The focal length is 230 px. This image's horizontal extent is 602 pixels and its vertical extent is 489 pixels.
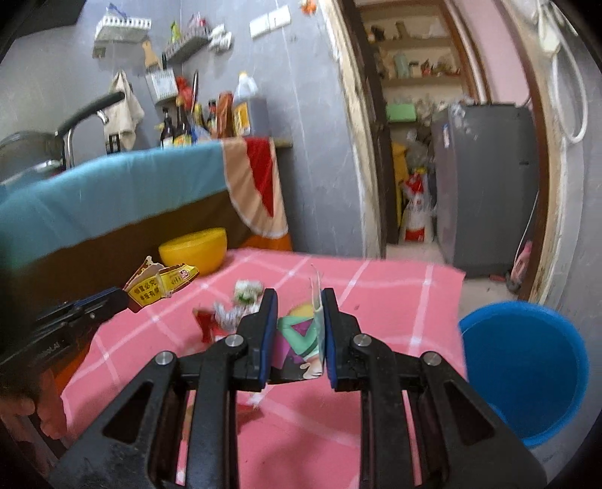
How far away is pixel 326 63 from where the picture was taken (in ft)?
1.859

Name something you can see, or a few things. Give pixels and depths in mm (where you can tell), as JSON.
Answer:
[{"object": "blue bucket", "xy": [527, 361]}, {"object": "small carton", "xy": [301, 335], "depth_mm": 95}]

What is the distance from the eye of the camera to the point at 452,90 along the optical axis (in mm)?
1260

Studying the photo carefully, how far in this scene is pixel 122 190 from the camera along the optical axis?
0.933ft

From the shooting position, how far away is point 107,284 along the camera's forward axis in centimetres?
28.8

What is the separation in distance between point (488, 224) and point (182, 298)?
1.165m

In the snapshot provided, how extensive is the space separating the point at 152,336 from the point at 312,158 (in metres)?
0.659

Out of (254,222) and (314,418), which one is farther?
(254,222)

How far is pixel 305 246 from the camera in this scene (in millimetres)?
855

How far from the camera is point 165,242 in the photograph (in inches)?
15.85

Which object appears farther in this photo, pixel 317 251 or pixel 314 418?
pixel 317 251

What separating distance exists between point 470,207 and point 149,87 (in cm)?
148.7

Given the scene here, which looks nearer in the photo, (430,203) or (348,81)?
(348,81)

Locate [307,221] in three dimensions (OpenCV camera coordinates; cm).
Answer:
(3.7, -6.3, 81.1)

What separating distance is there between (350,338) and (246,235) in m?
0.531

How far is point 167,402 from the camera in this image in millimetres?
46

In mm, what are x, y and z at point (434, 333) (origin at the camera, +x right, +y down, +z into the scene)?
(125, 86, 172)

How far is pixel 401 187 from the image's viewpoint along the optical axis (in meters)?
1.437
